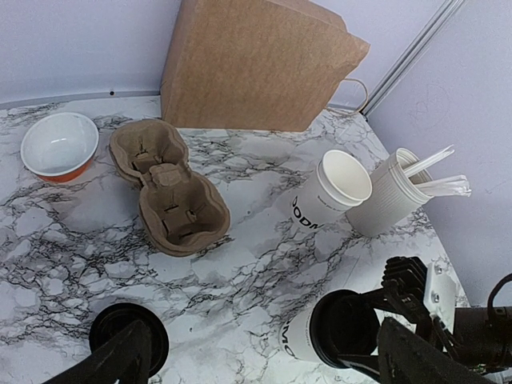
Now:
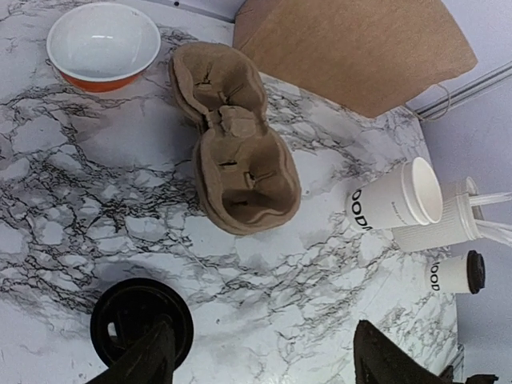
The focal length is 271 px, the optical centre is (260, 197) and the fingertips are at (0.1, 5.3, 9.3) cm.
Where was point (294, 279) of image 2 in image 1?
[251, 285]
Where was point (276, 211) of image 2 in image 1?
[209, 232]
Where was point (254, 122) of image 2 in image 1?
[178, 171]
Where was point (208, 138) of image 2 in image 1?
[143, 193]
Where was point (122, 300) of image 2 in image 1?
[112, 324]
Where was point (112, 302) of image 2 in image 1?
[103, 325]
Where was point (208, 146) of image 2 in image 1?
[144, 199]
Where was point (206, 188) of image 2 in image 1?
[149, 228]
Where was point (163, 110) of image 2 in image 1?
[116, 182]
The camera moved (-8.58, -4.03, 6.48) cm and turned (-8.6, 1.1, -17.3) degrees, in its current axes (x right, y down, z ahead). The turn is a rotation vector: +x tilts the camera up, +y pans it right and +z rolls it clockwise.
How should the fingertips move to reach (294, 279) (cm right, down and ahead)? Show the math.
Same point in image 1: (251, 285)
Lens distortion: small
Corrected for the turn = (251, 285) rotated by (8.6, -1.1, 17.3) degrees = (227, 235)
Parallax in x = 227 - 294 = -67 px
Pixels from centre = 227 - 260 = -33 px
Depth = (focal length * move right - pixels from centre * move ahead) / parallax = (271 * (-8.58) - (-33) * 6.48) / (-67) = (-2325.18 - (-213.84)) / (-67) = -2111.34 / (-67) = 31.5 cm
Right of the camera ≈ 4.0 cm
Down from the camera ≈ 10.0 cm
Offset = (right, down, depth) - fingertips = (4.0, 10.0, 31.5) - (0.1, 5.3, 9.3) = (3.9, 4.7, 22.2) cm
Between the fingers? no
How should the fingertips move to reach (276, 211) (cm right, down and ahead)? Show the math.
Same point in image 1: (209, 232)
Lens distortion: small
Corrected for the turn = (209, 232) rotated by (8.6, -1.1, 17.3) degrees = (202, 174)
Parallax in x = 202 - 276 = -74 px
Pixels from centre = 202 - 260 = -58 px
Depth = (focal length * move right - pixels from centre * move ahead) / parallax = (271 * (-8.58) - (-58) * 6.48) / (-74) = (-2325.18 - (-375.84)) / (-74) = -1949.34 / (-74) = 26.3 cm
Right of the camera = (x - centre x) * depth / focal length = (276 - 260) * 26.3 / 271 = 1.6 cm
Down from the camera = (y - centre y) * depth / focal length = (211 - 197) * 26.3 / 271 = 1.4 cm
Offset = (right, down, depth) - fingertips = (1.6, 1.4, 26.3) - (0.1, 5.3, 9.3) = (1.5, -3.9, 17.0) cm
Between the fingers? no
